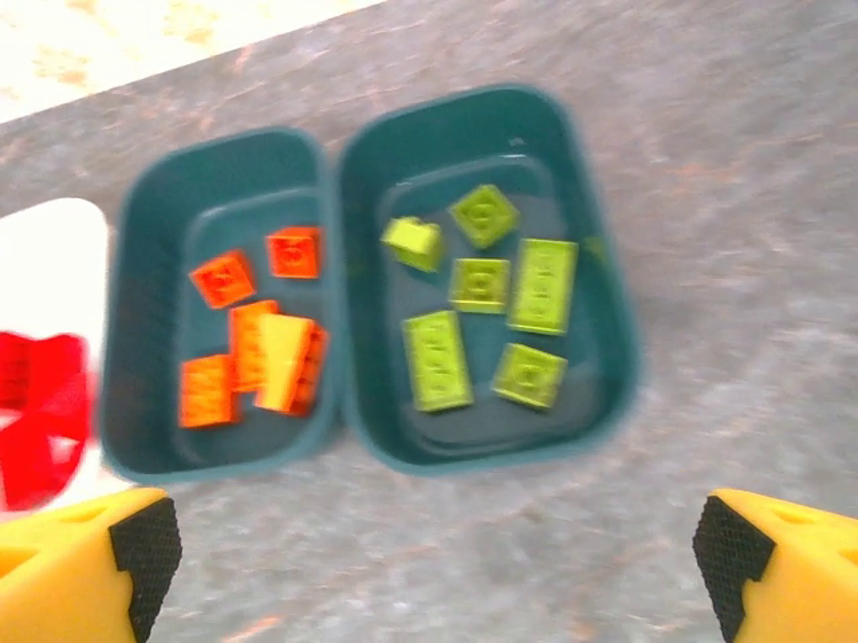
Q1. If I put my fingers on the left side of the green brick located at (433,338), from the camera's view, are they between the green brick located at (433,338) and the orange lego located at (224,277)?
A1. yes

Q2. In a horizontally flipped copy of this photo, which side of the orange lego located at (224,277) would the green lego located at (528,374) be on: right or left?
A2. left

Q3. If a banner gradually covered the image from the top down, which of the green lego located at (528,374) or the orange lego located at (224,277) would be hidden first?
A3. the orange lego

